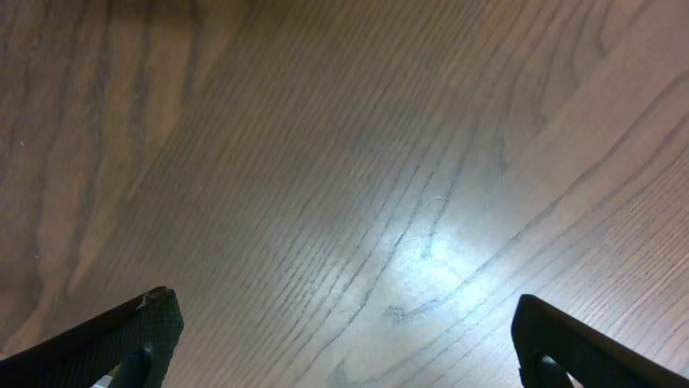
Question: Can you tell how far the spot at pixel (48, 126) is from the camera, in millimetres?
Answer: 187 millimetres

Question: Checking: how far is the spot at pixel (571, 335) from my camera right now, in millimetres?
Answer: 72 millimetres

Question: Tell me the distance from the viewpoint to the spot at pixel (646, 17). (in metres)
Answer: 0.199 metres

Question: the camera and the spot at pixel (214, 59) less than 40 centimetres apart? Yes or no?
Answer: yes

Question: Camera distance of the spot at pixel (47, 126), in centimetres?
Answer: 18.7 centimetres

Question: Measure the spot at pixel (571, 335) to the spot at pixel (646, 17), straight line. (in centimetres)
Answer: 22.3 centimetres

